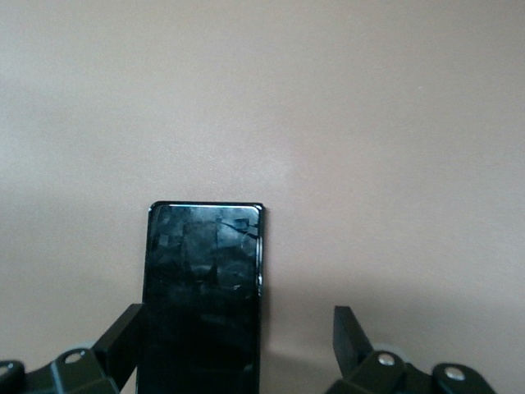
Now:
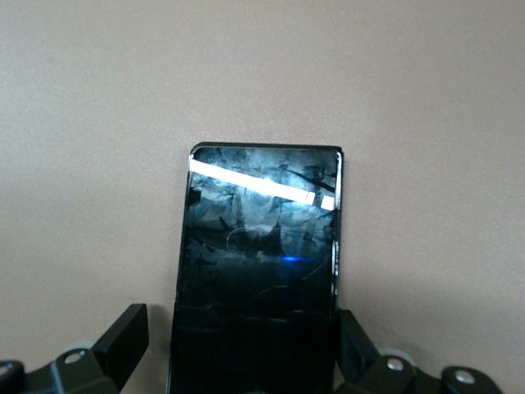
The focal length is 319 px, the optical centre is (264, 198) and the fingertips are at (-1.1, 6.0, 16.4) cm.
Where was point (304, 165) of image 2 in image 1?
[234, 218]
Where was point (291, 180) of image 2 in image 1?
[224, 230]
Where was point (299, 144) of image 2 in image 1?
[230, 202]
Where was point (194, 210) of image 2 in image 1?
[153, 255]
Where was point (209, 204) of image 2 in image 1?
[164, 250]
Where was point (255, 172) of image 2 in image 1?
[197, 225]
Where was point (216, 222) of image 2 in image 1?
[169, 264]
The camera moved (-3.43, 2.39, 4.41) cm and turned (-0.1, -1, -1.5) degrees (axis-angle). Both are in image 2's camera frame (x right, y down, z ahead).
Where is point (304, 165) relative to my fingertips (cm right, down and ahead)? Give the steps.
Match in image 1: (234, 218)
Lens distortion: small
With the camera's turn undone = (234, 218) rotated by (0.1, 1, 1.5) degrees = (239, 217)
Parallax in x = 239 - 304 = -65 px
Pixels from centre = 239 - 264 = -25 px
Depth = (focal length * move right - pixels from centre * move ahead) / parallax = (319 * (-3.43) - (-25) * 4.41) / (-65) = (-1094.17 - (-110.25)) / (-65) = -983.92 / (-65) = 15.1 cm
Right of the camera = (x - centre x) * depth / focal length = (304 - 264) * 15.1 / 319 = 1.9 cm
Down from the camera = (y - centre y) * depth / focal length = (165 - 198) * 15.1 / 319 = -1.6 cm
From the fingertips = (right, down, depth) - fingertips = (1.9, -1.6, 15.1) - (-1.1, 6.0, 16.4) = (3.0, -7.6, -1.3) cm
Between the fingers? no
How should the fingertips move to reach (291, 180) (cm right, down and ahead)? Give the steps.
Match in image 1: (224, 230)
Lens distortion: small
With the camera's turn undone = (224, 230) rotated by (0.1, 1, 1.5) degrees = (229, 228)
Parallax in x = 229 - 291 = -62 px
Pixels from centre = 229 - 264 = -35 px
Depth = (focal length * move right - pixels from centre * move ahead) / parallax = (319 * (-3.43) - (-35) * 4.41) / (-62) = (-1094.17 - (-154.35)) / (-62) = -939.82 / (-62) = 15.2 cm
Right of the camera = (x - centre x) * depth / focal length = (291 - 264) * 15.2 / 319 = 1.3 cm
Down from the camera = (y - centre y) * depth / focal length = (180 - 198) * 15.2 / 319 = -0.9 cm
From the fingertips = (right, down, depth) - fingertips = (1.3, -0.9, 15.2) - (-1.1, 6.0, 16.4) = (2.4, -6.9, -1.2) cm
Between the fingers? no
